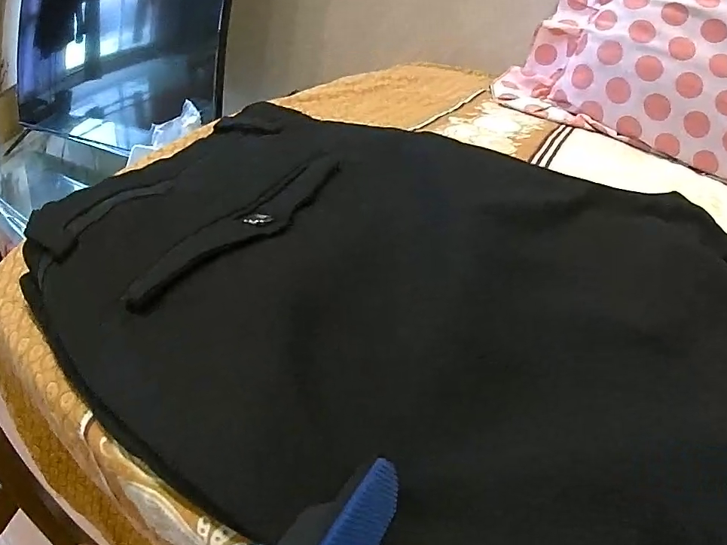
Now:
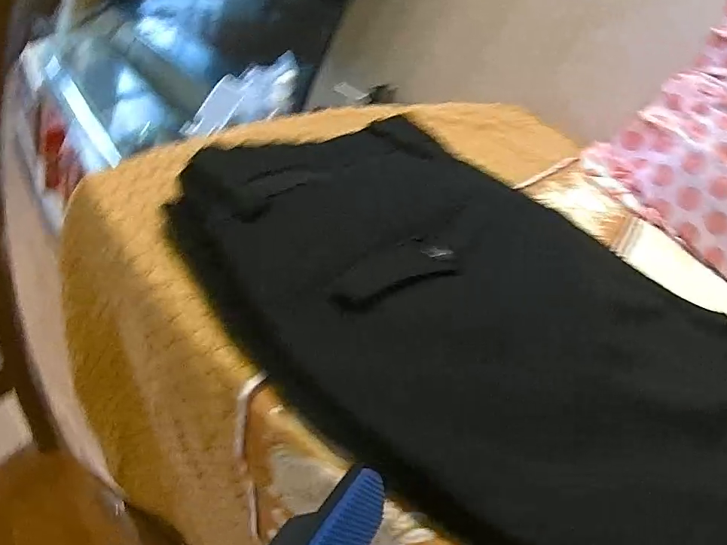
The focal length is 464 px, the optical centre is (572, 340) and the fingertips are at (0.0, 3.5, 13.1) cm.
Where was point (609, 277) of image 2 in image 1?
[504, 184]
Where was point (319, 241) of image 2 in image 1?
[124, 251]
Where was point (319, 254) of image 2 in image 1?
[122, 264]
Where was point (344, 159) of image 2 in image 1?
[182, 165]
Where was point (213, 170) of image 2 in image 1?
[38, 225]
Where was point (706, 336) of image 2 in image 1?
[654, 223]
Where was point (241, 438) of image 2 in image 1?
[103, 476]
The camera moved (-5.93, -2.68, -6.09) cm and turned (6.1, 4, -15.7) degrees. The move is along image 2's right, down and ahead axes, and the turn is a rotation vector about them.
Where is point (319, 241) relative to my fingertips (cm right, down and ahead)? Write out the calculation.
Same point in image 1: (124, 251)
Lens distortion: too large to triangulate
Depth by eye ≈ 16.3 cm
Right of the camera ≈ -10.2 cm
Down from the camera ≈ -4.0 cm
From the fingertips = (right, down, depth) - fingertips = (-10.2, -4.0, 16.3) - (0.0, 3.5, 13.1) = (-10.2, -7.5, 3.2) cm
Between the fingers? no
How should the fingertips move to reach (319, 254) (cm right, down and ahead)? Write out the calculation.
Same point in image 1: (122, 264)
Lens distortion: too large to triangulate
Depth by eye ≈ 15.9 cm
Right of the camera ≈ -9.8 cm
Down from the camera ≈ -3.4 cm
From the fingertips = (right, down, depth) - fingertips = (-9.8, -3.4, 15.9) - (0.0, 3.5, 13.1) = (-9.8, -6.9, 2.8) cm
Between the fingers? no
